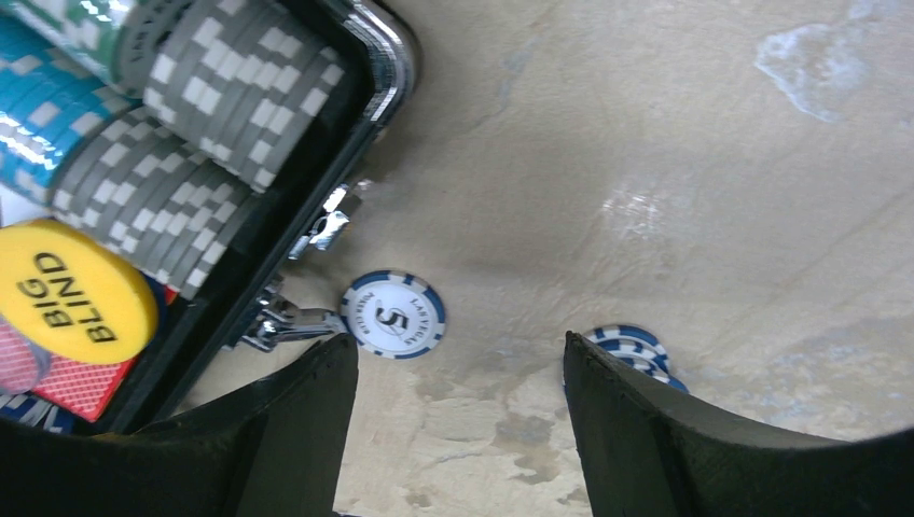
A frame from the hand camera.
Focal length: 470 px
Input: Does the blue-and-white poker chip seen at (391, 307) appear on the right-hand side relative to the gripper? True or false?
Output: false
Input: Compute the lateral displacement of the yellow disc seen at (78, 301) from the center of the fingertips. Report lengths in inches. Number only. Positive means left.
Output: 4.5
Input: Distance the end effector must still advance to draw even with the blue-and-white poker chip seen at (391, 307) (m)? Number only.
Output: 0.027
